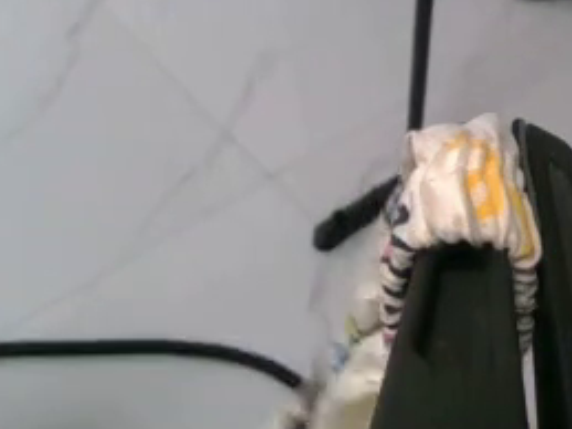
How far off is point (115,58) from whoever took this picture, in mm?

About 1468 millimetres

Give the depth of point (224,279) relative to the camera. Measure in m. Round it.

About 1.15 metres

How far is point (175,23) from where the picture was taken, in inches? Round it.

About 60 inches

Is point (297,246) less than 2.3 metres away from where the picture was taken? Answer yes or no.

Yes

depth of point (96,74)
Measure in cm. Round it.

About 144 centimetres

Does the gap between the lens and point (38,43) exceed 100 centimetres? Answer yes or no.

Yes

